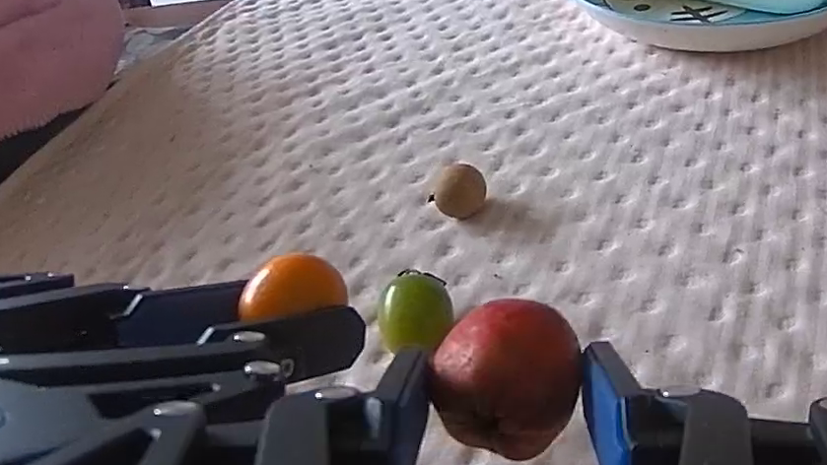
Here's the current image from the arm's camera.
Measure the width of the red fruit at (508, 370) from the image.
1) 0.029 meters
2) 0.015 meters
1)
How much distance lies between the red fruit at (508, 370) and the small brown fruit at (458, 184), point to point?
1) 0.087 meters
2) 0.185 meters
2)
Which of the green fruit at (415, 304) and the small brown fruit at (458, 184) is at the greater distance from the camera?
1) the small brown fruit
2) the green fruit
1)
